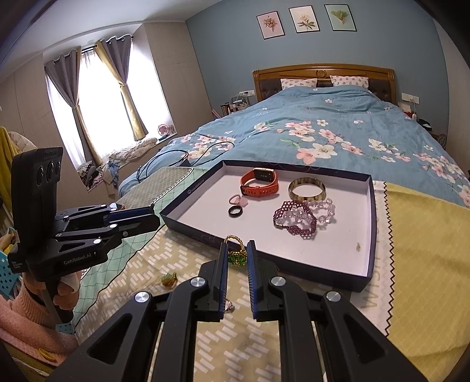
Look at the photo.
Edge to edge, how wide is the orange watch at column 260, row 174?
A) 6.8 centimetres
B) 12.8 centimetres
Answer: A) 6.8 centimetres
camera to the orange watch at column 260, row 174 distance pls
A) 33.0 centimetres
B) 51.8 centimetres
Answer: A) 33.0 centimetres
